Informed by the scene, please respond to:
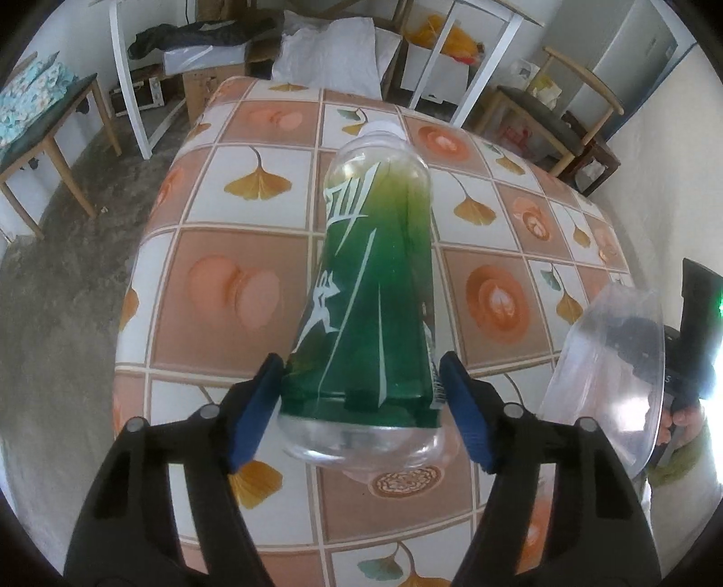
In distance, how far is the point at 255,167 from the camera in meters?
0.202

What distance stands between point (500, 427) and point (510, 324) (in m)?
0.146

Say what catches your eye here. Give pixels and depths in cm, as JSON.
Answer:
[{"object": "white bag", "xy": [330, 50], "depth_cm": 79.0}, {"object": "table", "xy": [253, 199], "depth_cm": 18.7}, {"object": "green label", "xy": [375, 294], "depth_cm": 10.8}]

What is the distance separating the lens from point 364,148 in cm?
14.8

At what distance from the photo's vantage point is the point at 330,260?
12.3 cm

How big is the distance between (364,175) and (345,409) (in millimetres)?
115

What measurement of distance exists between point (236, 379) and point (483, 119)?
1209 millimetres

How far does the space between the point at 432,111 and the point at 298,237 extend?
1.477 metres

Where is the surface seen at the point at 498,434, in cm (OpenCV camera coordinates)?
(4.0, 4.4, 6.8)

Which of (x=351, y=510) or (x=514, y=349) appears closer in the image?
(x=351, y=510)

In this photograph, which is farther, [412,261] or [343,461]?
[412,261]

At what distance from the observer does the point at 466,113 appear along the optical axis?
678 mm

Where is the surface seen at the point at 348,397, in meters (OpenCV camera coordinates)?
(-0.005, 0.036, 0.086)

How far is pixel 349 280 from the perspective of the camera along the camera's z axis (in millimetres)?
113

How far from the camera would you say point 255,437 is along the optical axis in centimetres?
7.7

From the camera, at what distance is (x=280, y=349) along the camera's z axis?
0.147 metres

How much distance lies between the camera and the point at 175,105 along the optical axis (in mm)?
891
